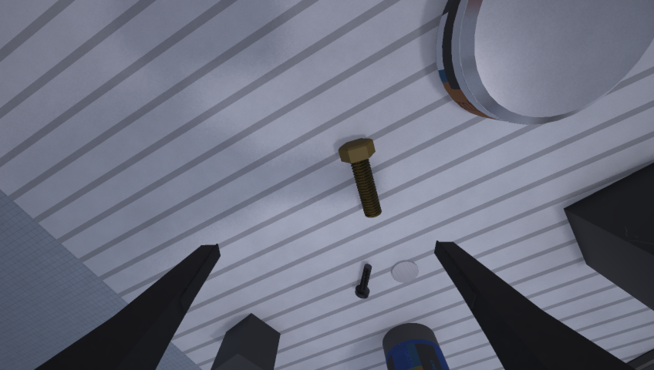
estimated depth of the can at (x=538, y=54):
10.7 centimeters
spatial distance the can at (x=538, y=54) to pixel (x=256, y=159):
15.4 centimeters
front-most of the coin at (x=403, y=271), the bolt at (x=362, y=172):
The bolt
the cube at (x=248, y=346) camera distance:
19.0 centimeters
deeper object, pixel (x=256, y=159) vs pixel (x=586, y=277):
Pixel (x=586, y=277)
pixel (x=320, y=87) depth (from camera):
14.4 centimeters
farther from viewpoint pixel (x=87, y=37) vs pixel (x=581, y=318):
Pixel (x=581, y=318)
